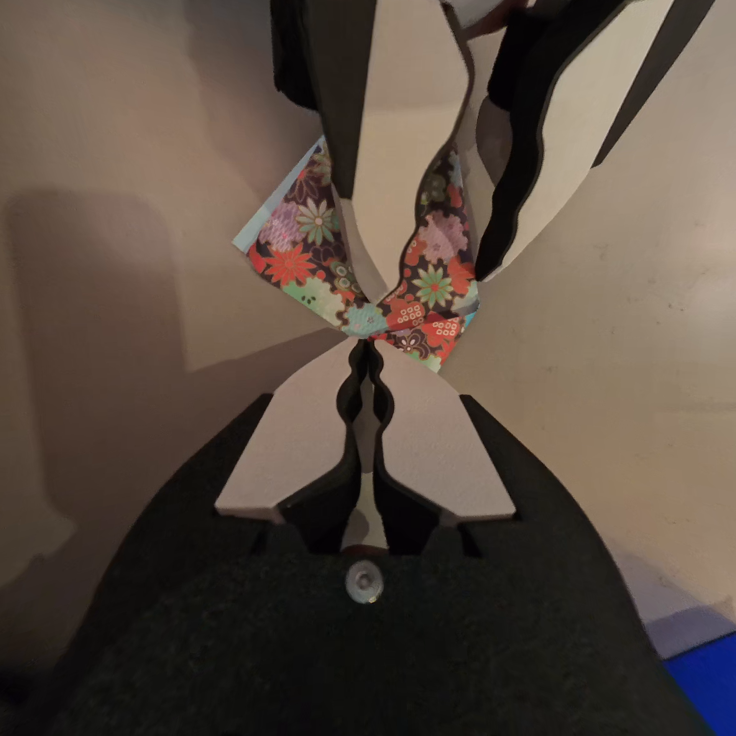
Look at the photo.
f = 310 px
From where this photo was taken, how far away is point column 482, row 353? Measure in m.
About 0.163 m.

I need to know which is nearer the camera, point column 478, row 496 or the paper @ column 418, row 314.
Point column 478, row 496.

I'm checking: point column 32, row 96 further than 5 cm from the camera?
Yes.

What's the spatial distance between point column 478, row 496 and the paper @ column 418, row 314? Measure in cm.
About 10.1 cm.

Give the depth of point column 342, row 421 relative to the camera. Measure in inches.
About 3.3 in.

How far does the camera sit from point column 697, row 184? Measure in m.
About 0.196 m.

